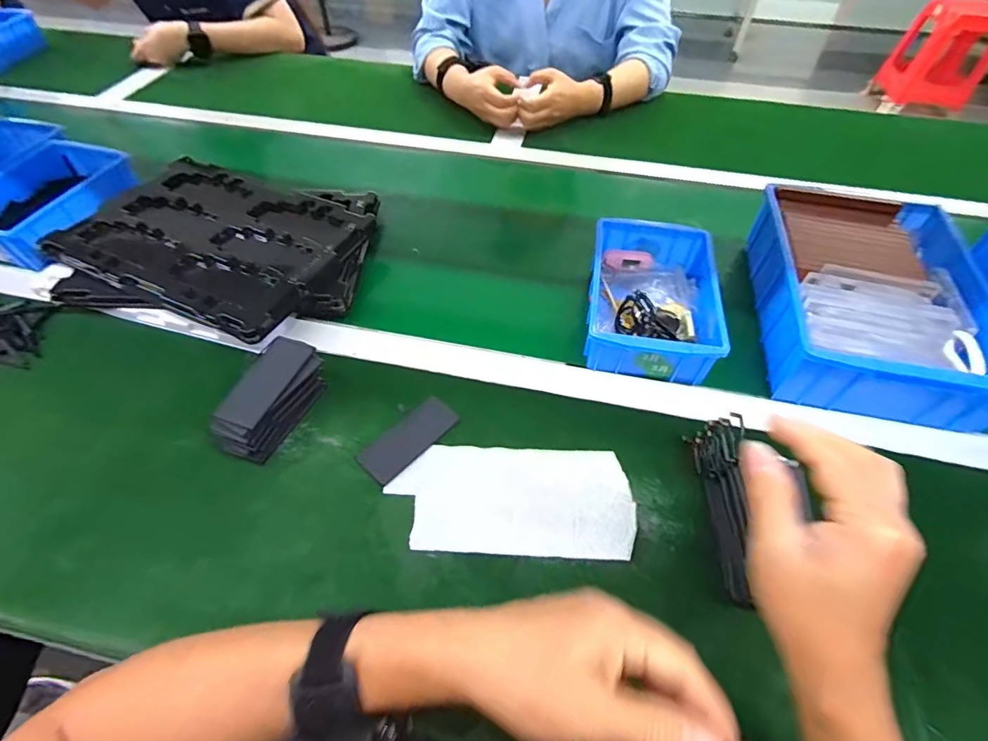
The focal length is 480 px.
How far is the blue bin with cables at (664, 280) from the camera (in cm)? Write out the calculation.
Edges: (656, 222), (656, 379)
Physical span ≈ 17.8 cm
Span in pixels = 379 − 222 = 157 px
Distance from the camera = focal length × physical span / span in pixels = 480 × 17.8 / 157 = 54.4 cm
